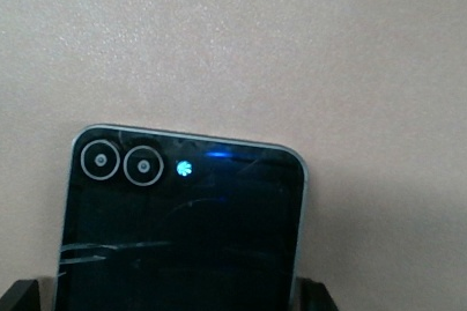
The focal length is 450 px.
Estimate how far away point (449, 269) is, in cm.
14.2
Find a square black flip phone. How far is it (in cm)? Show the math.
Location: (182, 230)
Opposite edges: (60, 254), (292, 283)
Size in the image = √((292 - 60)² + (283 - 254)²) = 234 px
True size ≈ 7.3 cm
Distance from the camera = focal length × true size / size in the image = 450 × 7.3 / 234 = 14.0 cm
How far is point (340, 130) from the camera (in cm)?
14.5
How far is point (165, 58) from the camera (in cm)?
15.0
